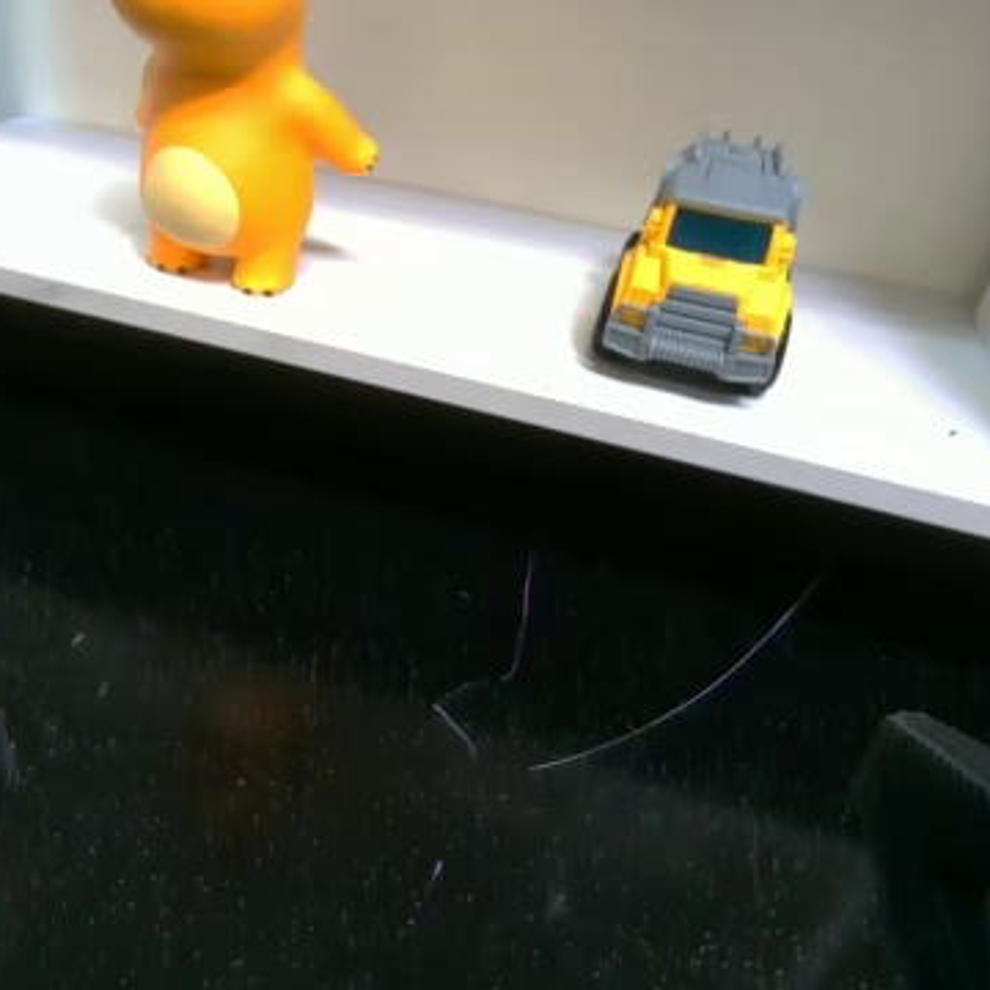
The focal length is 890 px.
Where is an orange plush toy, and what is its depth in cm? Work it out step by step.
Location: (240, 114)
Endpoints: (144, 154), (359, 126)
Size in the image = √((359 − 144)² + (154 − 126)²) = 217 px
Real size ≈ 7.8 cm
Distance from the camera = focal length × real size / size in the image = 890 × 7.8 / 217 = 32.0 cm
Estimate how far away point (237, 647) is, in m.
0.316
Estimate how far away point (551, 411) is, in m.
0.301
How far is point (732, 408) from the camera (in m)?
0.304
